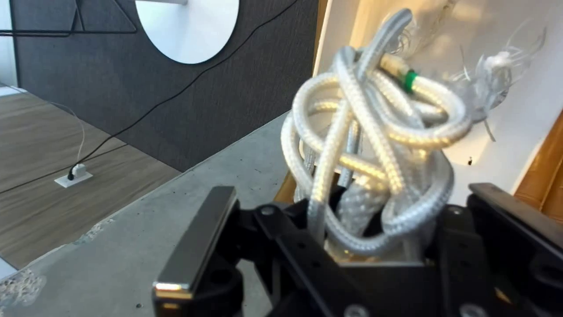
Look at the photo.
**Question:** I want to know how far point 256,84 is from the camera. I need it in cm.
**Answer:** 149 centimetres

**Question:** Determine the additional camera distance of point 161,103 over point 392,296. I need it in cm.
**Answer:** 169 centimetres

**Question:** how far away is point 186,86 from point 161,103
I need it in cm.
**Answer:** 21 centimetres

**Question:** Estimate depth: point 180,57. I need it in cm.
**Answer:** 161 centimetres

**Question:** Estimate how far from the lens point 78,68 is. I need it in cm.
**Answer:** 198 centimetres

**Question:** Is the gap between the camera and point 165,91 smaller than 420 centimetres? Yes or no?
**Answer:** yes

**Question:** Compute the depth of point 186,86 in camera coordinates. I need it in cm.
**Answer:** 167 centimetres

